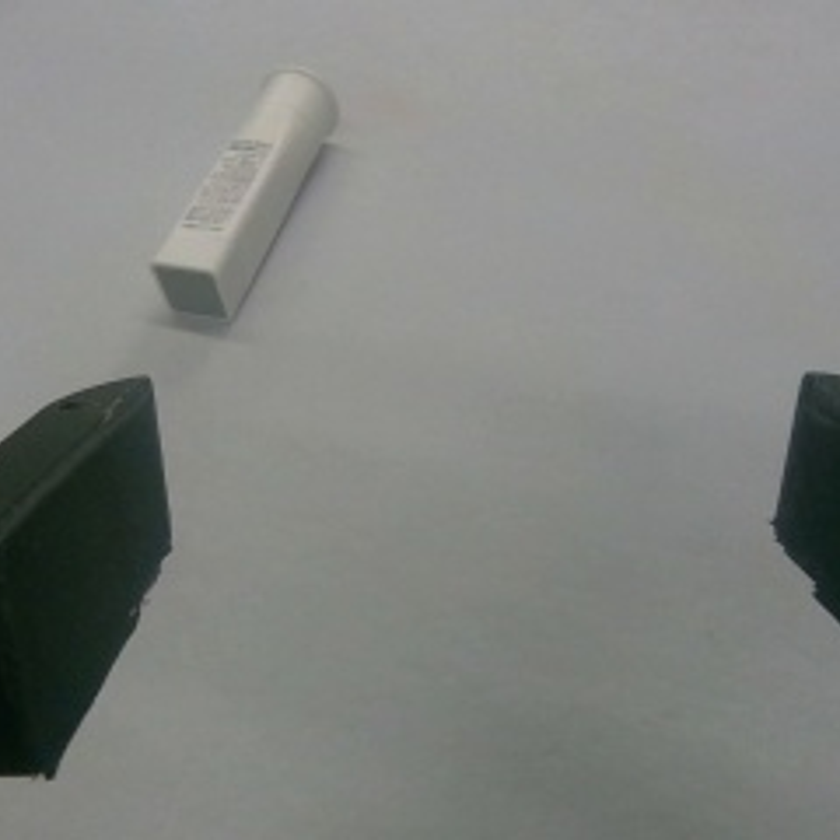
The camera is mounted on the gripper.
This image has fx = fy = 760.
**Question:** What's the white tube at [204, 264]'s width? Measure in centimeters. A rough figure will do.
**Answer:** Approximately 2 cm

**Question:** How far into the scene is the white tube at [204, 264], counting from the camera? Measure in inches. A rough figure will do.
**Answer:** Approximately 8 in

